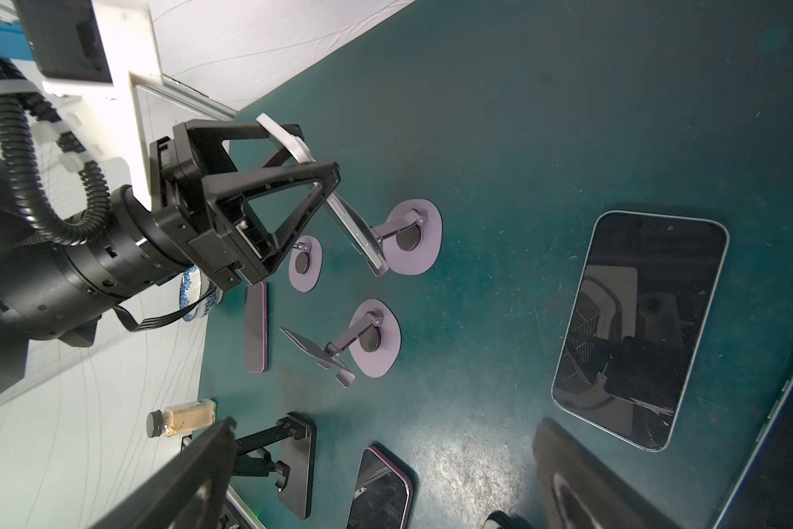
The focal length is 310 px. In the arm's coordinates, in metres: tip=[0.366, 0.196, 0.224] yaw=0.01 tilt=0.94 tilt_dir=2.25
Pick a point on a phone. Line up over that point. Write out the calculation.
Phone: pixel (353, 225)
Going straight down, the gripper lands at: (548, 378)
Offset right in the picture ≈ -0.107 m
Offset up in the picture ≈ 0.114 m
Picture right, in the arm's axes = (cos(yaw), sin(yaw)) = (cos(0.01), sin(0.01)) = (1.000, 0.010)
Picture up, in the arm's axes = (-sin(yaw), cos(yaw)) = (-0.010, 1.000)
Move = offset right · picture right + offset up · picture up = -0.107 · (1.000, 0.010) + 0.114 · (-0.010, 1.000) = (-0.108, 0.113) m
Goal = tip + move = (0.366, 0.196) + (-0.108, 0.113) = (0.258, 0.309) m
Distance to move = √((-0.108)² + 0.113²) = 0.156 m
Already lined up (within 0.02 m)? 0.156 ≥ 0.02, so no
